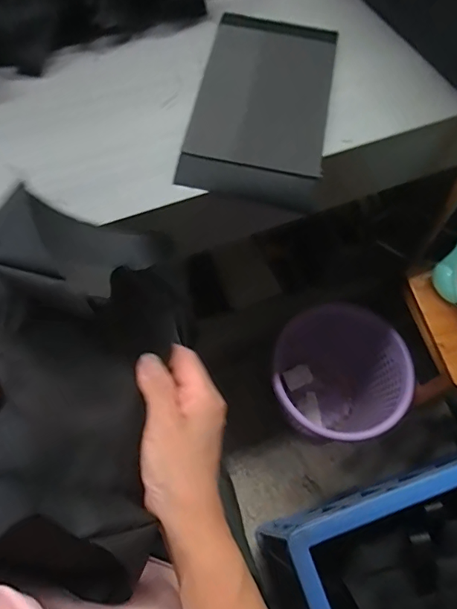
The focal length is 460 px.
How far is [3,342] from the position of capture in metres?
0.306

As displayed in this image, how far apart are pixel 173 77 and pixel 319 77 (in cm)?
17.7

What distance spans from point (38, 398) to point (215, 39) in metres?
0.494

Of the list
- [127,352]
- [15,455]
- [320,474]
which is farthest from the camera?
[320,474]

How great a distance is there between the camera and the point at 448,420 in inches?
44.72

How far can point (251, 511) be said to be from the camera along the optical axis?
1040 millimetres

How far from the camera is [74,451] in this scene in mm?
309

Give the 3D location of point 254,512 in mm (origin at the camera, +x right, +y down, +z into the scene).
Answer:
(58, 473, 1044)

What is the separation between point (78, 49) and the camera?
567 mm

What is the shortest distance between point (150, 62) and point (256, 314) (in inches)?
22.27

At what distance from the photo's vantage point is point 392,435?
1118mm

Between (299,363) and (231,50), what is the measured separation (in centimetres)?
75.2

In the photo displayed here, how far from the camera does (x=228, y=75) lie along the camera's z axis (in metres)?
0.544

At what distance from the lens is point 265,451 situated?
1.112m

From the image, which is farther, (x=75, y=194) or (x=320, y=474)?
(x=320, y=474)

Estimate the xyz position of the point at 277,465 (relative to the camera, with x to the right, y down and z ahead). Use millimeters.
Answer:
(119, 388, 1105)

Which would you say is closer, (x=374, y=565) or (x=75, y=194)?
(x=75, y=194)

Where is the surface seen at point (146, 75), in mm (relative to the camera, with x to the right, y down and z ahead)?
(-100, -278, 558)

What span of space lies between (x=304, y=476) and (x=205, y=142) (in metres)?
0.824

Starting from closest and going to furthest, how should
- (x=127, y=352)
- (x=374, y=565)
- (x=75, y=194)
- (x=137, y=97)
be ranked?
1. (x=127, y=352)
2. (x=75, y=194)
3. (x=137, y=97)
4. (x=374, y=565)

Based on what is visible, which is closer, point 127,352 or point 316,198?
point 127,352

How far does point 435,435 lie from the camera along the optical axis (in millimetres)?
1130

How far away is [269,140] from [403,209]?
1.508 feet
